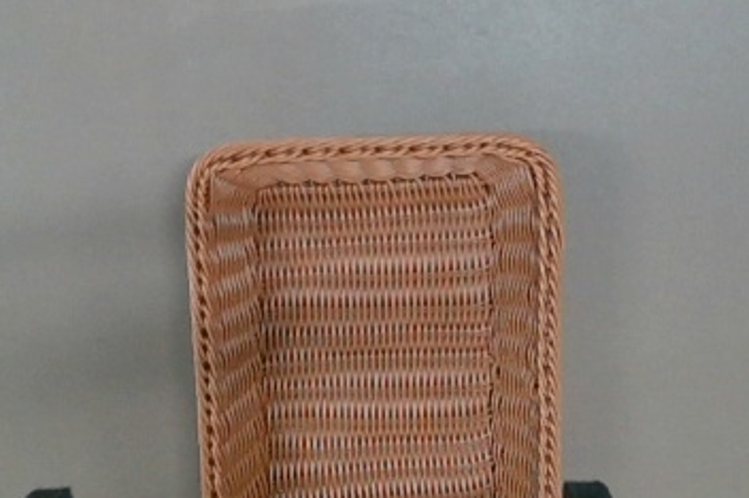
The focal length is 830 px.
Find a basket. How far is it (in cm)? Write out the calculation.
Position in the image: (377, 275)
Edges: (198, 386), (555, 376)
Apparent size = √((555 - 198)² + (386 - 376)²) = 357 px
True size ≈ 24.2 cm
Distance = focal length · true size / apparent size = 830 · 24.2 / 357 = 56.3 cm
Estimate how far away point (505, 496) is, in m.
0.616
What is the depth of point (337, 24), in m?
0.581
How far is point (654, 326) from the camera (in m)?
0.606
